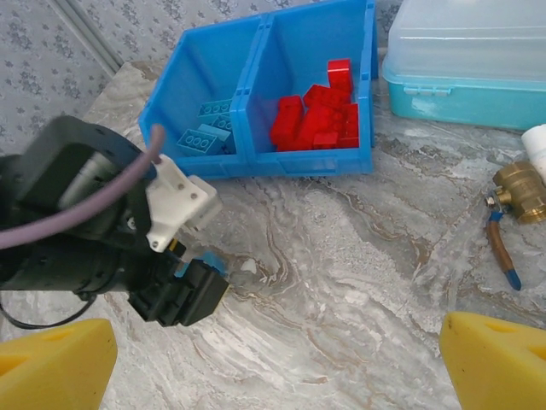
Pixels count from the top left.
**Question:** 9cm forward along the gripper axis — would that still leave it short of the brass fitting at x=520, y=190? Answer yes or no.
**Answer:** yes

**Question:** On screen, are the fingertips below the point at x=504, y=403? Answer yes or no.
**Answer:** no

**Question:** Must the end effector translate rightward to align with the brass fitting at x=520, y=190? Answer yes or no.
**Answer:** yes

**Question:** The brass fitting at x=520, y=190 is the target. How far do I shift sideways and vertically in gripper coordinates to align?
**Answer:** 24.4cm to the right and 5.4cm down

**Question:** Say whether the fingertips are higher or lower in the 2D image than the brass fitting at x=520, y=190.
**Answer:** lower

